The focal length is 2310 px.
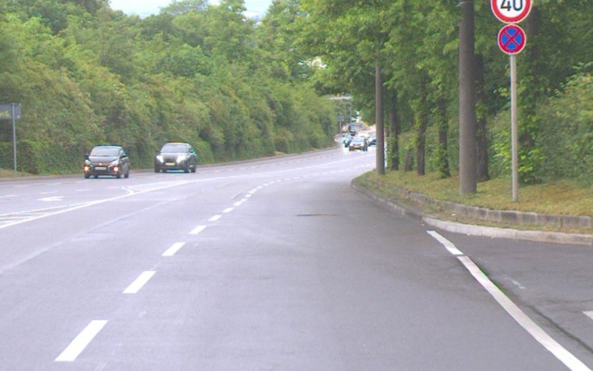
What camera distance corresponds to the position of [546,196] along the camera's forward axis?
34307 mm

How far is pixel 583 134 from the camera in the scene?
34.7 m

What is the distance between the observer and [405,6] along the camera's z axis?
49.0 metres

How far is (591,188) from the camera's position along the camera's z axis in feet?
111

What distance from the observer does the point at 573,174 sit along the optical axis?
37.6 m

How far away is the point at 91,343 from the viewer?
52.2 feet
